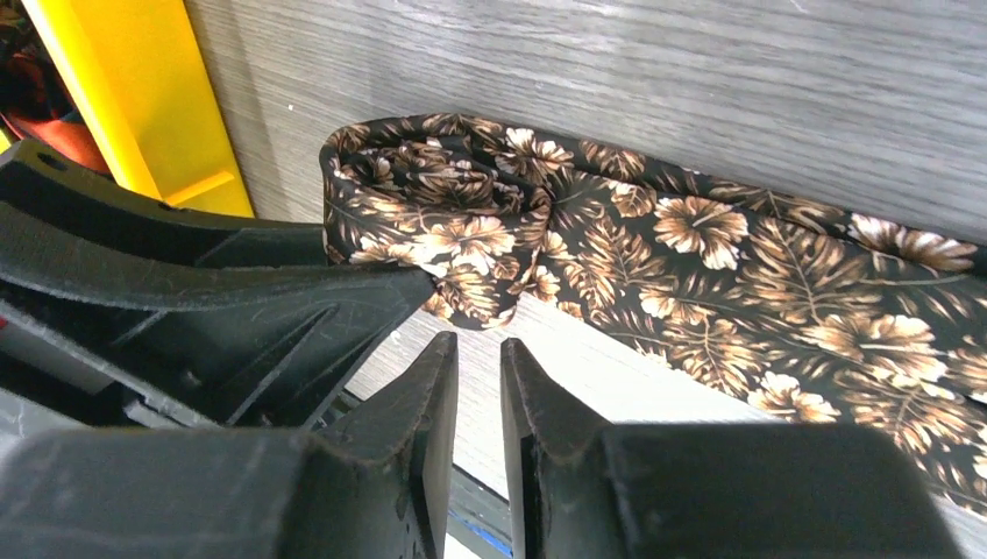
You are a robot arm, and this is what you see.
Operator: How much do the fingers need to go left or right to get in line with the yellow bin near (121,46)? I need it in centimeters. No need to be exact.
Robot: 15cm to the left.
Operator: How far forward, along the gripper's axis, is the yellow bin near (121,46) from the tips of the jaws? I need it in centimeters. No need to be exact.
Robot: About 13cm.
